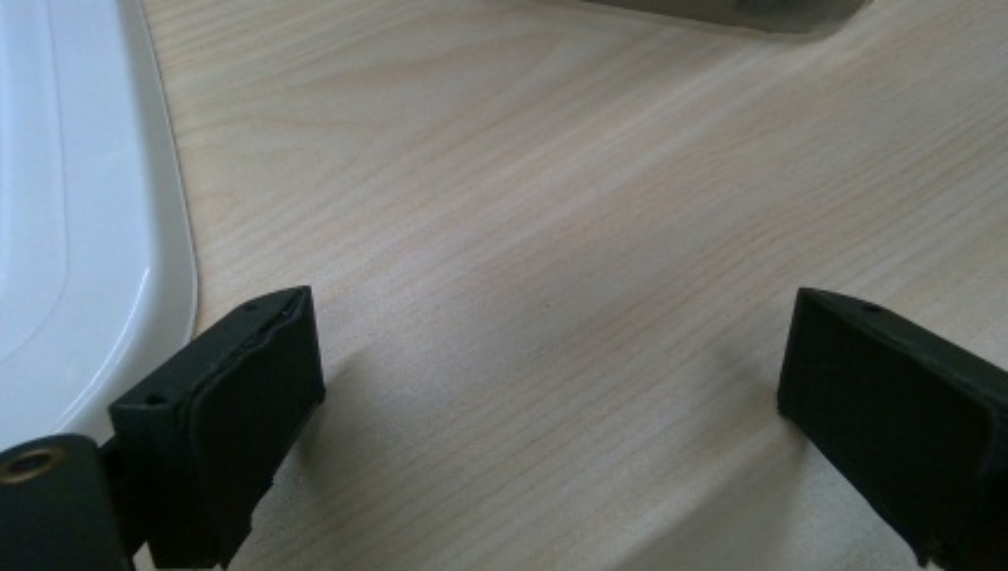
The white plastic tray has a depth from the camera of 11.0cm.
